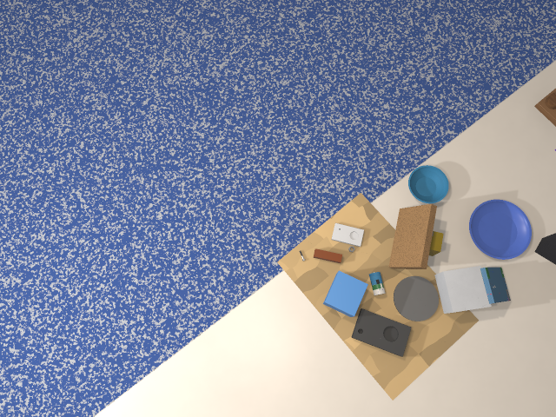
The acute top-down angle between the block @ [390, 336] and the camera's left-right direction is 21 degrees.
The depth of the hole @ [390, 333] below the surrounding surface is 0.010 meters.
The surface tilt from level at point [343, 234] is 2 degrees.
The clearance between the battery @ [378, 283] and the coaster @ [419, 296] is 0.022 meters.
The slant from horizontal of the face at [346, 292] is 0 degrees.
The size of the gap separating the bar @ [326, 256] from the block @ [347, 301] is 0.026 meters.
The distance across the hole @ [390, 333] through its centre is 0.034 meters.
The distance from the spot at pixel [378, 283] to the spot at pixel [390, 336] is 0.119 meters.
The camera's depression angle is 75 degrees.
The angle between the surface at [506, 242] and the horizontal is 1 degree.
